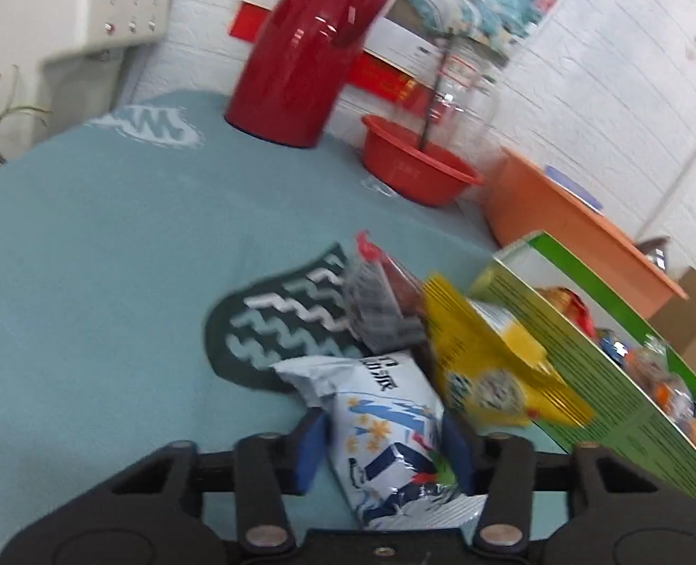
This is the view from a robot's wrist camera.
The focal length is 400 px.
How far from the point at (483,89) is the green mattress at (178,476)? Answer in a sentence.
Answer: This image doesn't seem to have a green mattress in it.
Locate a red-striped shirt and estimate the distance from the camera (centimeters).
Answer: I can't answer that: there isn't a red-striped shirt in the photo.
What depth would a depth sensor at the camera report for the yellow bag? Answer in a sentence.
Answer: Its depth is about 15.8 centimetres.
